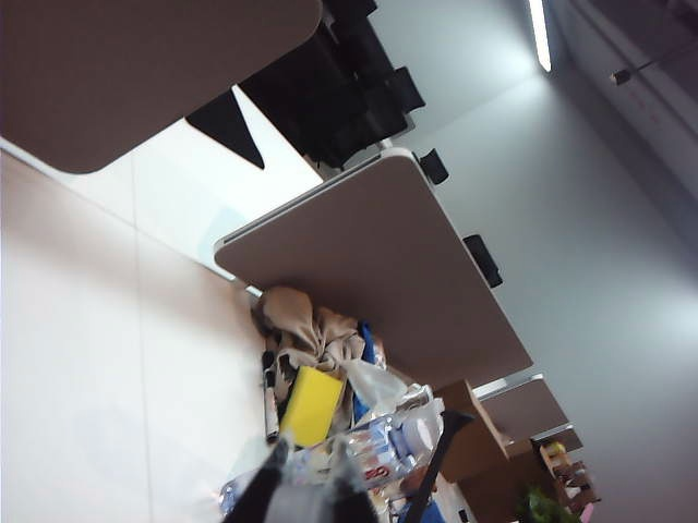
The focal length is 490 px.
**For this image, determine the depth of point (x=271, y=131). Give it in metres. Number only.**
1.41

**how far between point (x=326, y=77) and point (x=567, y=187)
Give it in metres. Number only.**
3.72

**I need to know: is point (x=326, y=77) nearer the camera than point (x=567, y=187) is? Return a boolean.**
True

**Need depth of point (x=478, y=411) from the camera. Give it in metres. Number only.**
1.26

